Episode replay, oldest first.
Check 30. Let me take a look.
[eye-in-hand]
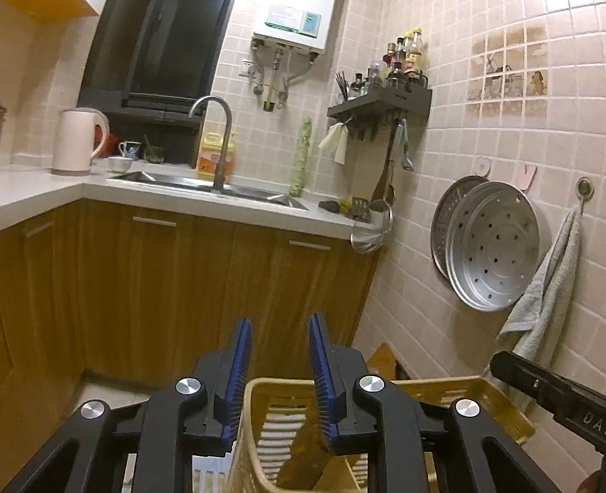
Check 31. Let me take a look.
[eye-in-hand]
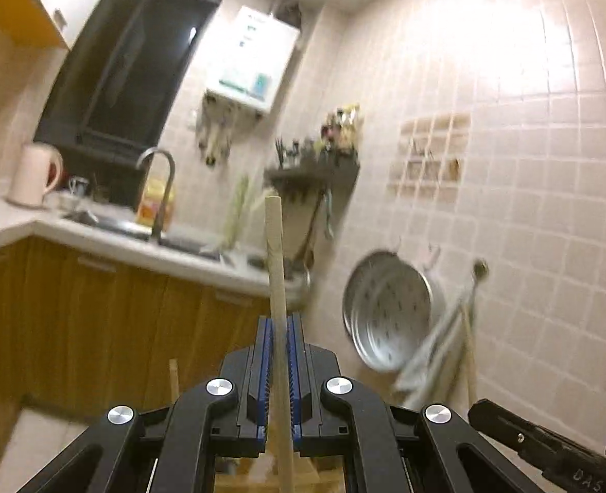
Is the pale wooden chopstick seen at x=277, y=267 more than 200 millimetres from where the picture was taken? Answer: No.
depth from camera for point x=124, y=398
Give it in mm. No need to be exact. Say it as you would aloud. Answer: Nine hundred eighty-five millimetres.
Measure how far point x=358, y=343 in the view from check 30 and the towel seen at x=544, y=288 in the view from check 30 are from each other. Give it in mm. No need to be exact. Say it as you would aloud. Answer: Eight hundred twenty-nine millimetres.
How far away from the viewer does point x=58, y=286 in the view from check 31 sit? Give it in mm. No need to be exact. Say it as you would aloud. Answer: Eight hundred twenty-seven millimetres.
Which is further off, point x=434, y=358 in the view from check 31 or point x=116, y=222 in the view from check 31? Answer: Point x=116, y=222 in the view from check 31.
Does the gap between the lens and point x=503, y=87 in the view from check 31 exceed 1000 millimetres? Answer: No.
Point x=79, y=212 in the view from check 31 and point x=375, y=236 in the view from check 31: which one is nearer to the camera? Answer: Point x=375, y=236 in the view from check 31.
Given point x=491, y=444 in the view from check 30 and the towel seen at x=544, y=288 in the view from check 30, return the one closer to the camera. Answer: Point x=491, y=444 in the view from check 30.
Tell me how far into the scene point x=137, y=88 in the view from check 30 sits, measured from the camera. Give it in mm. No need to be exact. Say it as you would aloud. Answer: One thousand two hundred eighty millimetres.
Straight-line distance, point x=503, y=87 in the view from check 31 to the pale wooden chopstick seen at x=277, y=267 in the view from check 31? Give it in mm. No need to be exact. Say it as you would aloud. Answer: Seven hundred sixty-nine millimetres.
